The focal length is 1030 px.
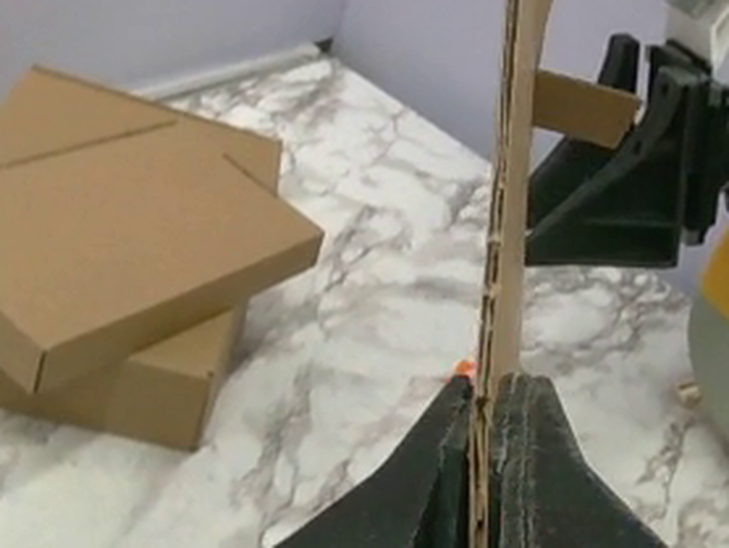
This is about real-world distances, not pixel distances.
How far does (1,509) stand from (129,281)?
13.1 centimetres

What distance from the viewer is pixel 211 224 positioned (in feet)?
2.073

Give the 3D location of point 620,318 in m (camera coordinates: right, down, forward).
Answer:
(0.215, 0.038, 0.846)

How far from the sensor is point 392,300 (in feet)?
2.561

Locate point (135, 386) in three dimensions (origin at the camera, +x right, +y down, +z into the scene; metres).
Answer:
(-0.122, 0.061, 0.587)

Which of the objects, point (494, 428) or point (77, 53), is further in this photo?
point (77, 53)

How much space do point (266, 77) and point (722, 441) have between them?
53.2cm

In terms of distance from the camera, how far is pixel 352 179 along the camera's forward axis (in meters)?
0.892

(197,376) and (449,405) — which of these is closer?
(449,405)

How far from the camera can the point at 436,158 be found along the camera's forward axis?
37.88 inches

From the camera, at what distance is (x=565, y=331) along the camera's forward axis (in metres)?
0.811

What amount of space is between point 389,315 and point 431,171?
221 millimetres

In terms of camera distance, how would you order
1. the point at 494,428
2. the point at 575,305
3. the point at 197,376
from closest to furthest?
the point at 494,428, the point at 197,376, the point at 575,305

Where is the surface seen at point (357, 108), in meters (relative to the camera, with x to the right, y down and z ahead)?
(-0.004, -0.156, 0.991)

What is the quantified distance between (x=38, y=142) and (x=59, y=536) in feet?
0.869

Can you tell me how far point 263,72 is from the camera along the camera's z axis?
996 millimetres

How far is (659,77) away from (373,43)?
25.06 inches

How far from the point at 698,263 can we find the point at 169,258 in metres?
0.522

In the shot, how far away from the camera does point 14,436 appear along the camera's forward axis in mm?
595

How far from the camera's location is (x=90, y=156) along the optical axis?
0.649 m

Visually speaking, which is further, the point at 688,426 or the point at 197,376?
the point at 688,426

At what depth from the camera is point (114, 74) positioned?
2.915 ft

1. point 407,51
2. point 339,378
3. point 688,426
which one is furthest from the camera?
point 407,51
